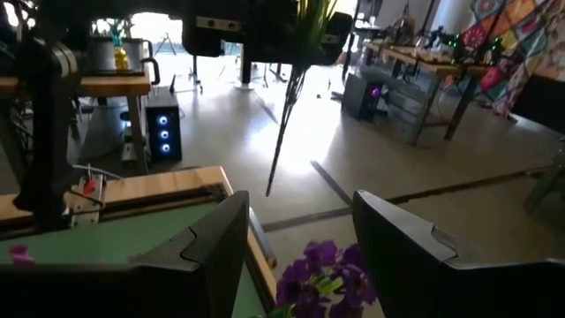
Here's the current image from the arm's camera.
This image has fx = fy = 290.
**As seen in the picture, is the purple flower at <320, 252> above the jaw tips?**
no

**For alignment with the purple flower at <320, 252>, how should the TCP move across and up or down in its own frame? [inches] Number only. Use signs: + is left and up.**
(-0.8, -3.6)

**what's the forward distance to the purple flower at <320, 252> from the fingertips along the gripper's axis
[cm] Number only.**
8.5

